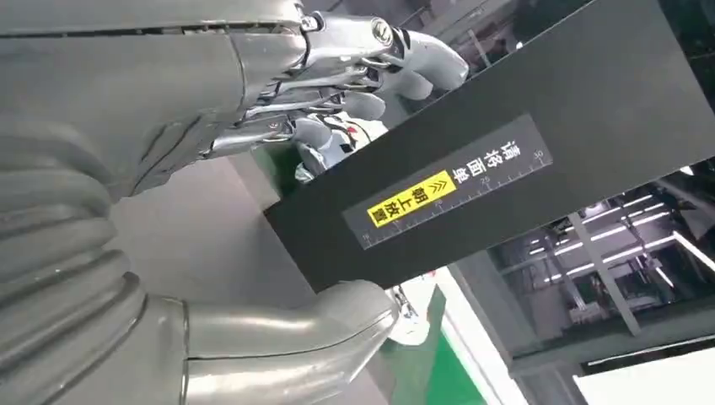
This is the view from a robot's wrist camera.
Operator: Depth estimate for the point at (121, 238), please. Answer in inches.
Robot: 10.8 in or so.
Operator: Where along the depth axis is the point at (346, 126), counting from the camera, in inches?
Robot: It's 24.8 in away.
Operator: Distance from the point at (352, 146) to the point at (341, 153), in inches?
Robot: ~1.2 in
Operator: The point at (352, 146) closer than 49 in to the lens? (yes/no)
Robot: yes
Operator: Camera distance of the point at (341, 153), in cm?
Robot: Estimated at 57.0 cm.
